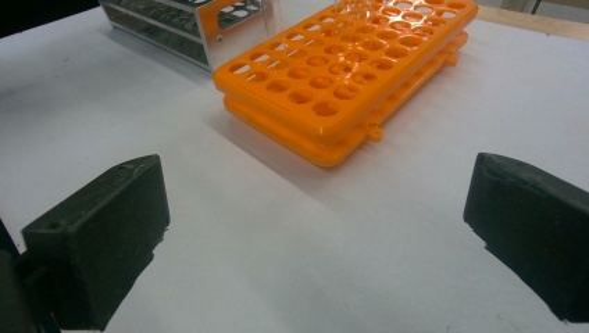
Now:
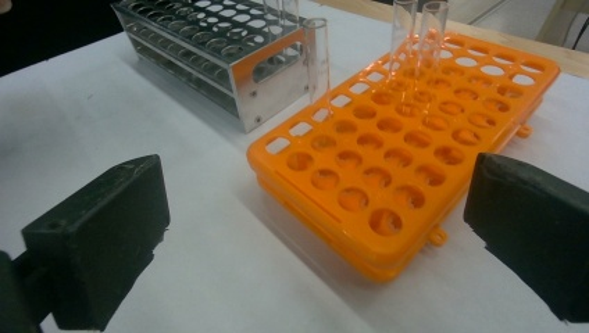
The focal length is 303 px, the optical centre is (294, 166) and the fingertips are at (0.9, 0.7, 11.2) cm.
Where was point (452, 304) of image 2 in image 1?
[388, 183]
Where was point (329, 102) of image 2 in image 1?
[285, 38]
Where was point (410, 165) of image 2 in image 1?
[349, 73]
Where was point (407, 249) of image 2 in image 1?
[345, 127]
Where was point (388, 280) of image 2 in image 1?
[334, 168]
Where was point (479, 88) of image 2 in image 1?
[411, 21]
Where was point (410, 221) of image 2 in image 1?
[346, 106]
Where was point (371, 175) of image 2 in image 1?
[316, 82]
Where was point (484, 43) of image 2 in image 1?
out of view
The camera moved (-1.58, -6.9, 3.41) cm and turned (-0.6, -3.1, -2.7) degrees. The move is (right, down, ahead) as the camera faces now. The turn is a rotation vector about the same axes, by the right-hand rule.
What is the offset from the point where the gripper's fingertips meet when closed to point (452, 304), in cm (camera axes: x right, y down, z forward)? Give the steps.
In image 1: (388, 183)
Lens distortion: small
Corrected for the turn = (388, 183) rotated by (0.6, 3.1, 2.7) degrees = (405, 185)
Shift in y = 185 - 304 = -119 px
Pixels from centre = 185 - 166 = 19 px
Depth = (focal length * move down - pixels from centre * move ahead) / shift = (303 * (-6.9) - 19 * 3.41) / (-119) = (-2090.7 - 64.79) / (-119) = -2155.49 / (-119) = 18.1 cm
Right of the camera: about 9.5 cm
Down from the camera: about 8.4 cm
Offset = (right, down, depth) - fingertips = (9.5, 8.4, 18.1) - (0.9, 0.7, 11.2) = (8.6, 7.7, 6.9) cm
Between the fingers? no
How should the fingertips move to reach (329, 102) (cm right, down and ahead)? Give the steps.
In image 1: (285, 38)
Lens distortion: small
Corrected for the turn = (285, 38) rotated by (0.6, 3.1, 2.7) degrees = (308, 34)
Shift in y = 34 - 102 = -68 px
Pixels from centre = 34 - 166 = -132 px
Depth = (focal length * move down - pixels from centre * move ahead) / shift = (303 * (-6.9) - (-132) * 3.41) / (-68) = (-2090.7 - (-450.12)) / (-68) = -1640.58 / (-68) = 24.1 cm
Right of the camera = (x - centre x) * depth / focal length = (329 - 294) * 24.1 / 303 = 2.8 cm
Down from the camera = (y - centre y) * depth / focal length = (102 - 166) * 24.1 / 303 = -5.1 cm
Offset = (right, down, depth) - fingertips = (2.8, -5.1, 24.1) - (0.9, 0.7, 11.2) = (1.9, -5.8, 12.9) cm
Between the fingers? no
